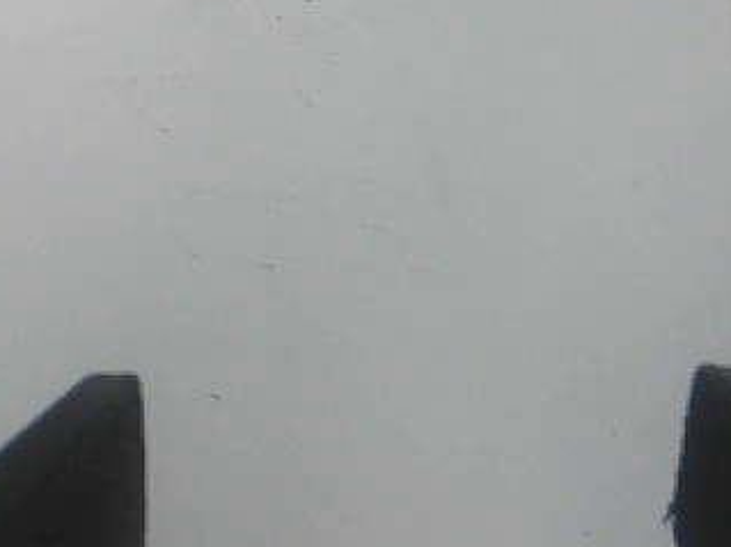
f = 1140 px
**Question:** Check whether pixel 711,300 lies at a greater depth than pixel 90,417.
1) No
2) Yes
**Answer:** 2

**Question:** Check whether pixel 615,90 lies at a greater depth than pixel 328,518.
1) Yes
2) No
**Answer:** 1

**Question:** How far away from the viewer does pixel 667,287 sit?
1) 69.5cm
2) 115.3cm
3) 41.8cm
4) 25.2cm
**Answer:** 3

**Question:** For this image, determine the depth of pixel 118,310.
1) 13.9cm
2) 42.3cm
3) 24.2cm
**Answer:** 2

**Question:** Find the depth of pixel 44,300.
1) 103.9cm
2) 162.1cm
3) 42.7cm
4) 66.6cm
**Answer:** 3

